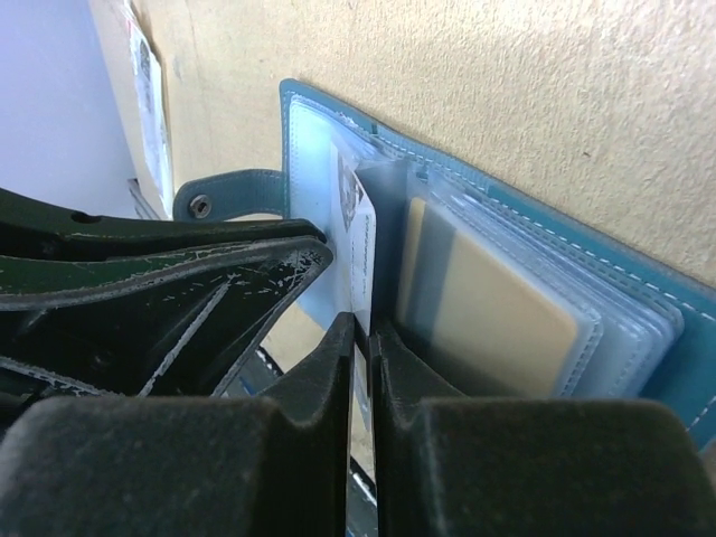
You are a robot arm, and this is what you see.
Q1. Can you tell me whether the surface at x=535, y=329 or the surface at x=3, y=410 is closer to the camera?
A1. the surface at x=535, y=329

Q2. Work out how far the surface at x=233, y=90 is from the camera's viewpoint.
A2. 8.5 inches

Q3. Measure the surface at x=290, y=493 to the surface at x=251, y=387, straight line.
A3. 13.5 inches

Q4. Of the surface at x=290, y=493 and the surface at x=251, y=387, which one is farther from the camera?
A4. the surface at x=251, y=387

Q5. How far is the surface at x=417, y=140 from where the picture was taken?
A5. 4.6 inches

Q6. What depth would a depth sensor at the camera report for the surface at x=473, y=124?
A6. 4.0 inches

